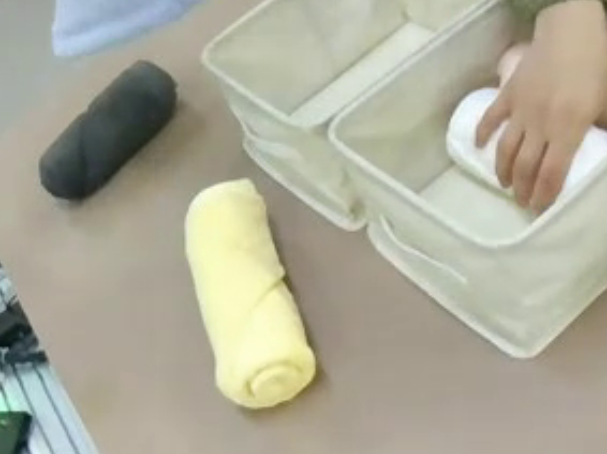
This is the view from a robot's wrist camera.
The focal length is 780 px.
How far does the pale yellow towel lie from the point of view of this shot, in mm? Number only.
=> 626
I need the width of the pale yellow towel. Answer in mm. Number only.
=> 77
